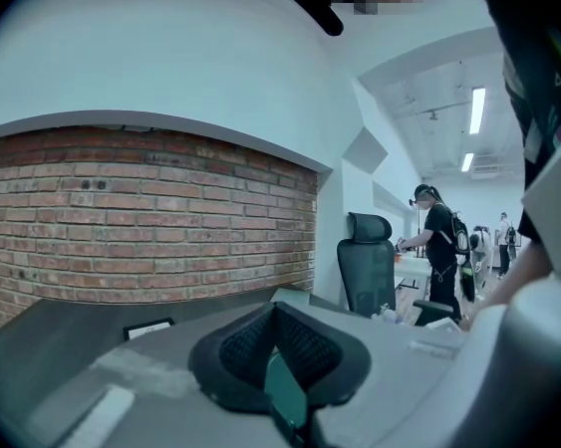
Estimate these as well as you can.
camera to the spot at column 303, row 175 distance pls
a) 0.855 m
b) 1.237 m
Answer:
a
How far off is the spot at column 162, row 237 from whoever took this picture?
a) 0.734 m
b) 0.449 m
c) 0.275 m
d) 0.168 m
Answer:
b
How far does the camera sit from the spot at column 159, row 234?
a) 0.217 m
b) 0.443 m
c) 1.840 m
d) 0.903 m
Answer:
b
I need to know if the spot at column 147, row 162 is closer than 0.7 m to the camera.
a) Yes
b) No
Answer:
a
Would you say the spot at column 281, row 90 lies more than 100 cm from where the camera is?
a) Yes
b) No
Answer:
b
